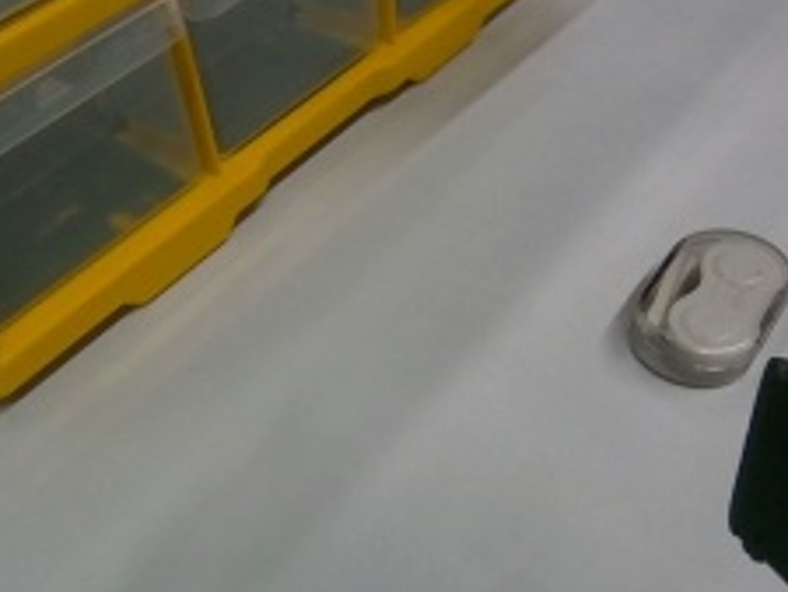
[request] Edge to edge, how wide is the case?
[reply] 1.6 in.
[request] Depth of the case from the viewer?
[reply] 10.0 in.
